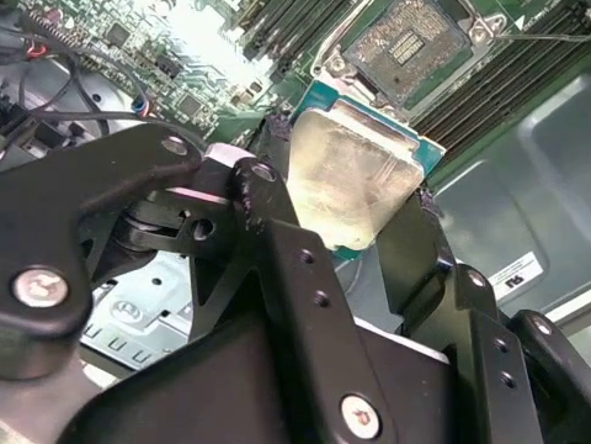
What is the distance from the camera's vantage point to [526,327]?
0.357 ft

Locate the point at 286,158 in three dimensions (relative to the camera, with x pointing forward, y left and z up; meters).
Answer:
(0.128, 0.002, 0.017)

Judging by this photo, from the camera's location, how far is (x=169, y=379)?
0.06 metres

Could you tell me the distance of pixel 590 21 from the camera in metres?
0.27

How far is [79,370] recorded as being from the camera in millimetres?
65

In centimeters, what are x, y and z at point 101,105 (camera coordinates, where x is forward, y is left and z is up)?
(33.6, 13.3, 8.0)

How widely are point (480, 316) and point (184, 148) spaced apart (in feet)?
0.23

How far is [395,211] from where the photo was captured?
0.496ft

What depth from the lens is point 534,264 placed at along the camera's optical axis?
0.24 metres

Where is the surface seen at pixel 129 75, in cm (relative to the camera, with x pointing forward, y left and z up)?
(30.7, 10.4, 9.2)

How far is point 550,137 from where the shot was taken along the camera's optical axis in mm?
288

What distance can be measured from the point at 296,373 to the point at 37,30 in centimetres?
30.1

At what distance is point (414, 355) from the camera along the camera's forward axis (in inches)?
3.49

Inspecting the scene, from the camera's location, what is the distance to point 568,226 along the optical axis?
0.786 ft

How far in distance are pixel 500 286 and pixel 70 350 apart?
0.762 ft

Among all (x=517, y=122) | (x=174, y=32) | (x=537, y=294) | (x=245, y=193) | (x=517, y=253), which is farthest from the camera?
(x=517, y=122)

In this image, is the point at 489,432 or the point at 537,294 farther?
the point at 537,294

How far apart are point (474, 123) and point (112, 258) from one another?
0.27m

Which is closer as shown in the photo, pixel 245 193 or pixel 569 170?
pixel 245 193

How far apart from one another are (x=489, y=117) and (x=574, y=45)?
0.06m

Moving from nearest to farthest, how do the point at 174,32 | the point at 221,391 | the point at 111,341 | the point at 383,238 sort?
the point at 221,391
the point at 383,238
the point at 174,32
the point at 111,341
